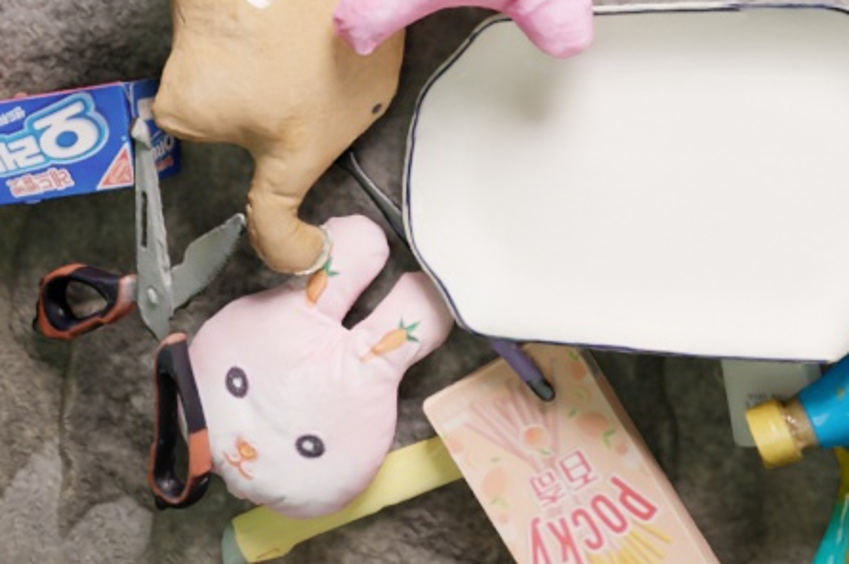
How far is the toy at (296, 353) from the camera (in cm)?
89.9
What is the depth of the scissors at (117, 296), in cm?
88.1
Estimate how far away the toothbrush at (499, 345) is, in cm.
87.8
